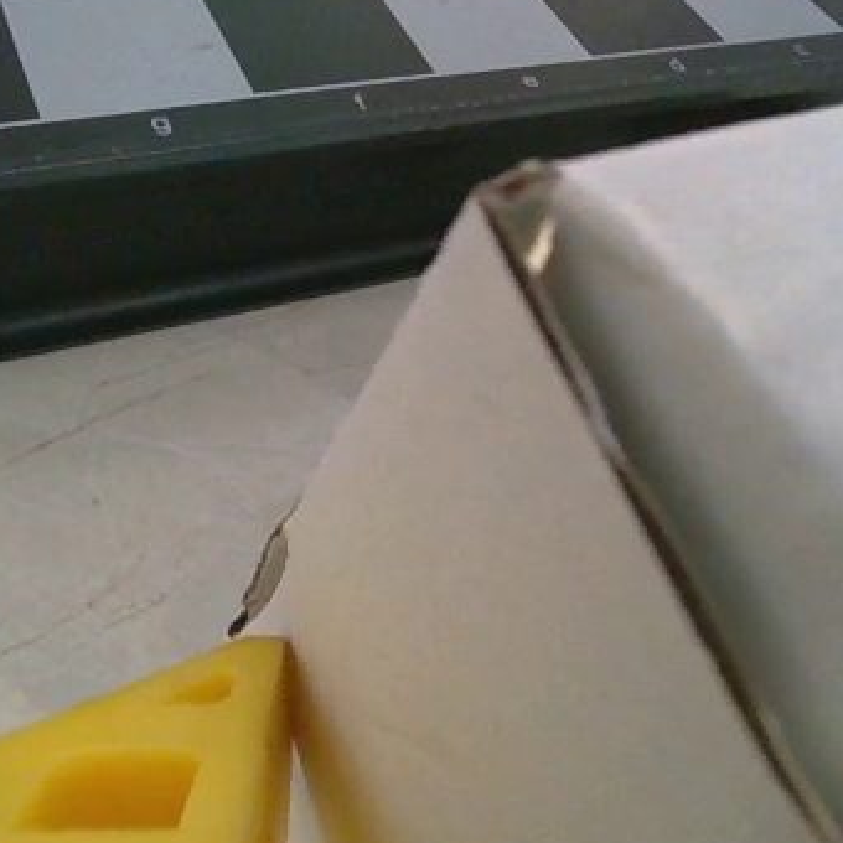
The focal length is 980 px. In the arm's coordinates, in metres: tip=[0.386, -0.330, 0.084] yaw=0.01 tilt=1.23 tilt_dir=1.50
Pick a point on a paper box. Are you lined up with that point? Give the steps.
Paper box: at (725, 549)
Going straight down, the gripper lands at: (363, 696)
Error right in the image: about 0.009 m
Error up in the image: about -0.013 m (as if seen from straight overhead; perspective puts the point's pixel above the landing spot)
Image right, in the arm's axes = (cos(yaw), sin(yaw)) = (cos(0.01), sin(0.01)) = (1.000, 0.010)
Image up, in the arm's axes = (-sin(yaw), cos(yaw)) = (-0.010, 1.000)
Move = error right * image right + error up * image up = 0.009 * (1.000, 0.010) + (-0.013) * (-0.010, 1.000) = (0.009, -0.013) m
Goal = tip + move = (0.386, -0.330) + (0.009, -0.013) = (0.395, -0.343) m
Distance to move = sqrt(0.009^2 + (-0.013)^2) = 0.016 m
Lined up (within 0.02 m)? 0.016 < 0.02, so yes
